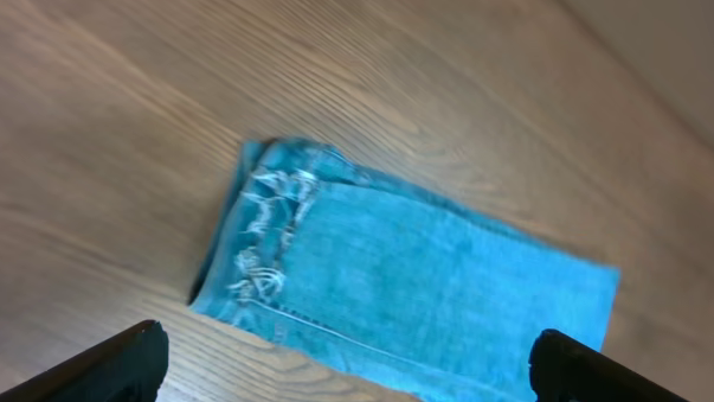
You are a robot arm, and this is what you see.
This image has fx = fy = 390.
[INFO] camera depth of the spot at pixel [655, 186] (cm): 55
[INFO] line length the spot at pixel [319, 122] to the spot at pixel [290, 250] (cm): 14
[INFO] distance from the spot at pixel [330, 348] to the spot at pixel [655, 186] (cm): 50
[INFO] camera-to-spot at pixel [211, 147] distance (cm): 38
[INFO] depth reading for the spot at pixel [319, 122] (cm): 41
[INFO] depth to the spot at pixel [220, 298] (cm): 35
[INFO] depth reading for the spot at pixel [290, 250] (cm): 39
